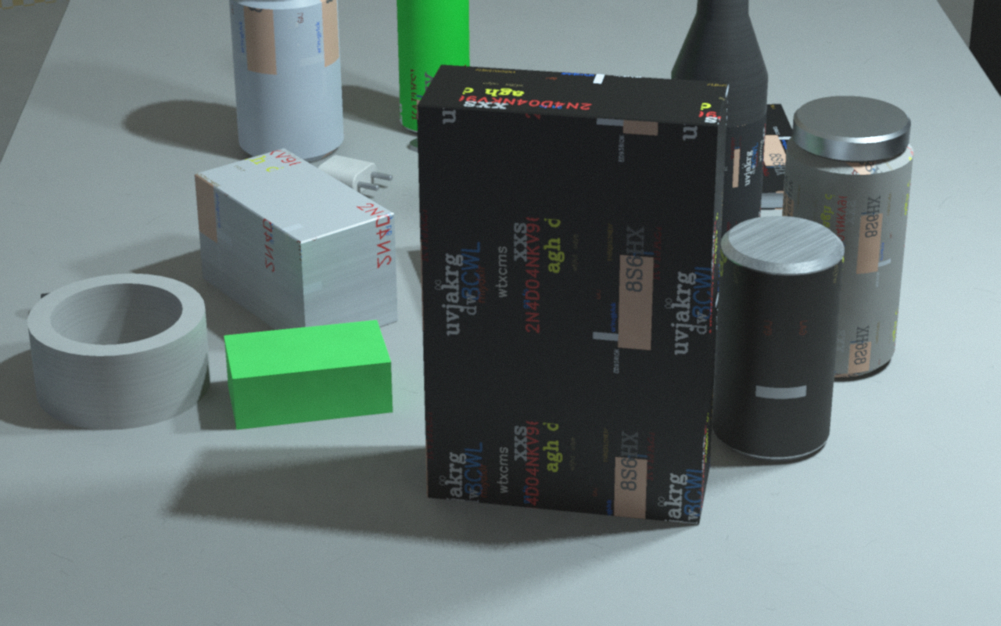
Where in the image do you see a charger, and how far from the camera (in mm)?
(353, 173), 1457 mm

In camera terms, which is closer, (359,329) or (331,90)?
(359,329)

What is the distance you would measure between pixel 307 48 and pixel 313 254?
278mm

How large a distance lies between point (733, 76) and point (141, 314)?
15.14 inches

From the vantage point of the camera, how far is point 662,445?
1.077m

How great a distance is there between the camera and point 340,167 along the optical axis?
146.6 cm

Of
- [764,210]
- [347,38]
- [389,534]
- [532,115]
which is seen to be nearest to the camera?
[532,115]

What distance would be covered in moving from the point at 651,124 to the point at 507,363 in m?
0.154

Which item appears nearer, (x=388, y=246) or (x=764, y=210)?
(x=388, y=246)

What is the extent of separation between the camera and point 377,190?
145.4 cm

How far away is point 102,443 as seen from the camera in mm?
1172

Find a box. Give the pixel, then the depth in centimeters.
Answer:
[570,288], 104.5 centimeters

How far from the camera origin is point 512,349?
106.7cm

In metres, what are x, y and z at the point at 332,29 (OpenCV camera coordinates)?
(-0.119, -0.201, 1.482)

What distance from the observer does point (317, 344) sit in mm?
1203

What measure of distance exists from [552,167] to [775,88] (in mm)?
657

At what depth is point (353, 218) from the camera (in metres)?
1.255

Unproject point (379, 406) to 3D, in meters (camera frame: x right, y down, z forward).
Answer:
(-0.069, 0.054, 1.196)

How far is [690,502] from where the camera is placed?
1.090 m
